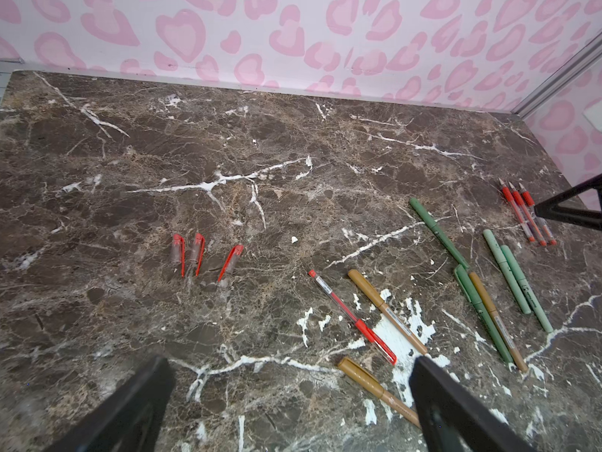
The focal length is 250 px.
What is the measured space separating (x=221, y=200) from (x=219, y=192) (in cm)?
1.3

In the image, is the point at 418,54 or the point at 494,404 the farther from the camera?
the point at 418,54

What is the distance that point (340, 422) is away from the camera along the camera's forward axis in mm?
283

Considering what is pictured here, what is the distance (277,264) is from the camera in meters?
0.339

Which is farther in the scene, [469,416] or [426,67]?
[426,67]

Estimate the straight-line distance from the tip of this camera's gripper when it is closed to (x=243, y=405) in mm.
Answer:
216

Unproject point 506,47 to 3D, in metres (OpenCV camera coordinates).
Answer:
(0.453, -0.367, 0.582)

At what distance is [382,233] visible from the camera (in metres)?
0.416

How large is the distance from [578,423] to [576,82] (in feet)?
2.386

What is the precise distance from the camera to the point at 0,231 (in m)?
0.259

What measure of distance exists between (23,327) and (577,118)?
1.117m

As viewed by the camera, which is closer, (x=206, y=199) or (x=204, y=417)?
(x=204, y=417)

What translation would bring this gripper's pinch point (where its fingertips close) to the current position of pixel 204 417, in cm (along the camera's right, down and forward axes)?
(-9.1, 12.7, 15.4)

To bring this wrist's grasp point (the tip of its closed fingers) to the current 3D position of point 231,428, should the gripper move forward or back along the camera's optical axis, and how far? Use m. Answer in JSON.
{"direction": "forward", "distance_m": 0.157}

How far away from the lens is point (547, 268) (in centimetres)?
49.5

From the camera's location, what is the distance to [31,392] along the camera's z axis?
216 millimetres

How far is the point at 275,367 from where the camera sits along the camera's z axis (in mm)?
286

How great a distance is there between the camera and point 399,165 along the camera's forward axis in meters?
0.498

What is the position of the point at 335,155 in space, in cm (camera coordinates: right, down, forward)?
(6.0, -11.8, 46.0)

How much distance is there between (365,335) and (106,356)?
28.9 centimetres

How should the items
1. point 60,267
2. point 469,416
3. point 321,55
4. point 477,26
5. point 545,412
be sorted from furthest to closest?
1. point 477,26
2. point 321,55
3. point 545,412
4. point 60,267
5. point 469,416

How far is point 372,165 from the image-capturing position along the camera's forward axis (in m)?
0.478

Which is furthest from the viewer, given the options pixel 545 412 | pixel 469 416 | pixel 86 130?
pixel 545 412

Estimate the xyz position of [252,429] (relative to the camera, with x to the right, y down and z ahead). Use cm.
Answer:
(-5.0, 19.4, 25.5)

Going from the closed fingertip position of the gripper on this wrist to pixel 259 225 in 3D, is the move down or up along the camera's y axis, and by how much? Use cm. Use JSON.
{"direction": "up", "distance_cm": 5.2}

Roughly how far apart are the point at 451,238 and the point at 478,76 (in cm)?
43.0

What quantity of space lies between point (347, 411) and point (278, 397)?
0.264 ft
